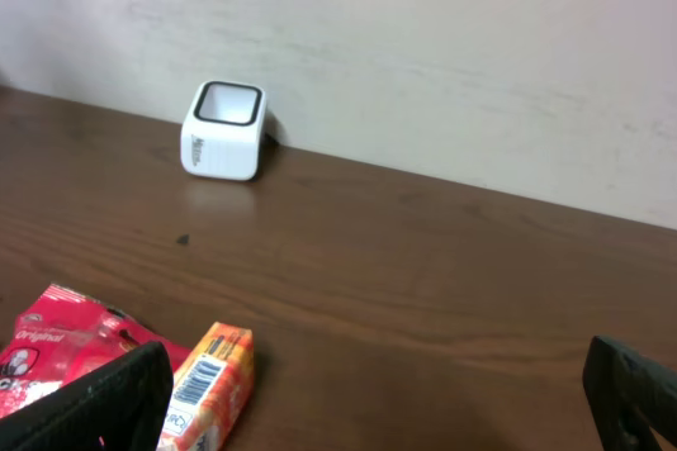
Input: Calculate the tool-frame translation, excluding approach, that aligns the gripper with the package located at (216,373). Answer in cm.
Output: left by 8.2 centimetres, then down by 8.8 centimetres
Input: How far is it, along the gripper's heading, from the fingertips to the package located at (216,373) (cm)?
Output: approximately 9.0 centimetres
